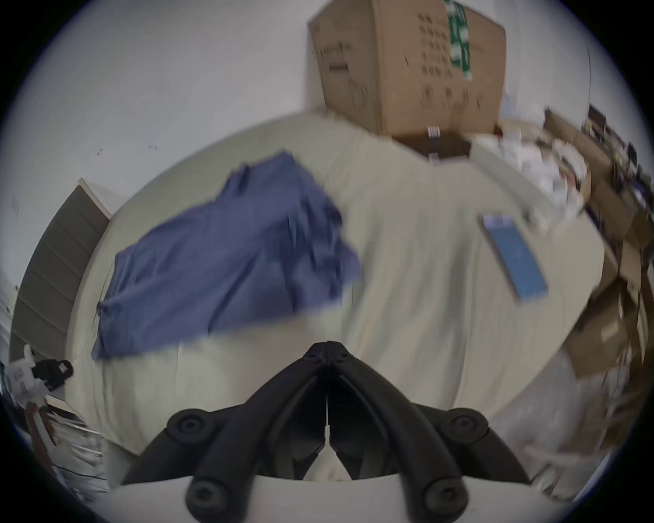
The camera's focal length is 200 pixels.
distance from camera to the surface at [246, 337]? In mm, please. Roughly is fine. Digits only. 206
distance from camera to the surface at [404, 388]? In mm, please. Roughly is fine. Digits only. 151
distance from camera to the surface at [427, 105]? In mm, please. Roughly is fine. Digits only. 394
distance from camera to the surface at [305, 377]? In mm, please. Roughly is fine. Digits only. 72
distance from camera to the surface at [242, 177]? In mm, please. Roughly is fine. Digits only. 394
